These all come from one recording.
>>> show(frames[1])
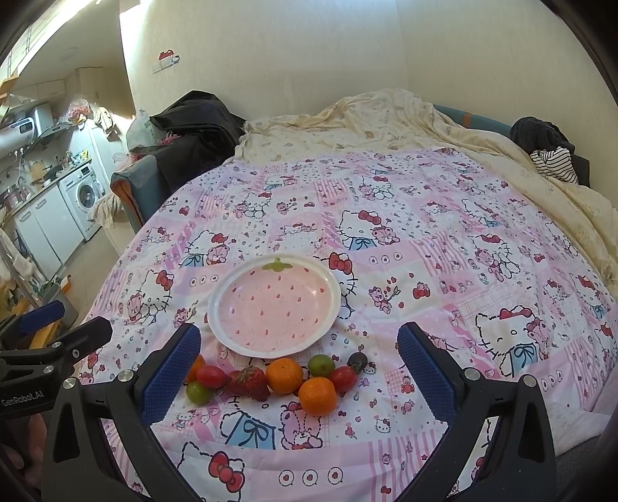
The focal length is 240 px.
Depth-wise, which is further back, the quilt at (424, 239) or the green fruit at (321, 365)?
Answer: My answer is the quilt.
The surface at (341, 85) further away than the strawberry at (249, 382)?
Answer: yes
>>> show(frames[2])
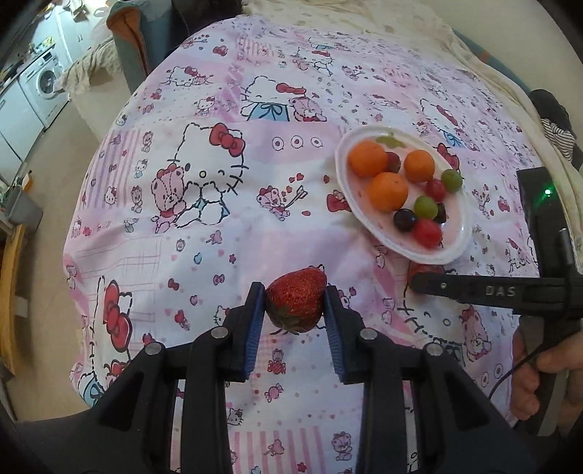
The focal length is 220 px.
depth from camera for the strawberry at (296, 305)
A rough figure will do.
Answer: The depth is 11 cm.
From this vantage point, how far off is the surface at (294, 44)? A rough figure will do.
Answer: It's about 39 cm away.
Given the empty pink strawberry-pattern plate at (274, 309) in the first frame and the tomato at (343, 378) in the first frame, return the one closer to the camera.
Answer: The tomato, it seems.
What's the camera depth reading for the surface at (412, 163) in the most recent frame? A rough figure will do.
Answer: Around 24 cm.
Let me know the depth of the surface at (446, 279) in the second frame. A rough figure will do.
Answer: 14 cm, roughly.
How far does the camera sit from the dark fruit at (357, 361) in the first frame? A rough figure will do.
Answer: It's roughly 26 cm from the lens.
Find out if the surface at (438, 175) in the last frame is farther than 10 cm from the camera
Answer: yes
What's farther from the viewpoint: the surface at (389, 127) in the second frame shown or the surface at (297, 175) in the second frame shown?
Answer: The farther one is the surface at (389, 127) in the second frame shown.
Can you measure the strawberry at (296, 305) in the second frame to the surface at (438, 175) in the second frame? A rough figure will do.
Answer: Roughly 28 cm in a straight line.
